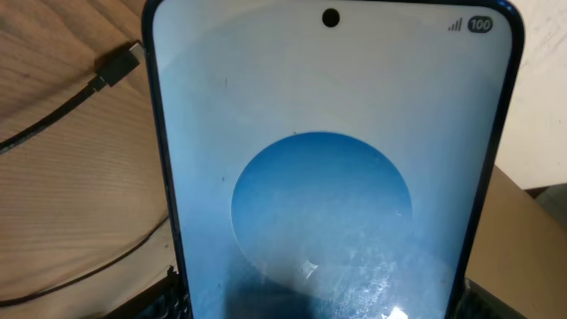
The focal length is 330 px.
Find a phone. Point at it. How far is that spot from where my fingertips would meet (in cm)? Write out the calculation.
Where the fingertips would meet: at (318, 294), depth: about 9.5 cm
Phone: at (331, 101), depth: about 7.1 cm
Ahead = object depth - fingertip depth = 7.1 - 9.5 = -2.4 cm
Right of the fingertips: about 0.3 cm
Down from the fingertips: about -5.1 cm
Total distance = sqrt(ahead^2 + right^2 + down^2) = sqrt((-2.4)^2 + 0.3^2 + (-5.1)^2) = 5.6 cm
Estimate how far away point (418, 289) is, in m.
0.086
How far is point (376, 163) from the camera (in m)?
0.075
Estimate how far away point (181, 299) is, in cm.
9.0
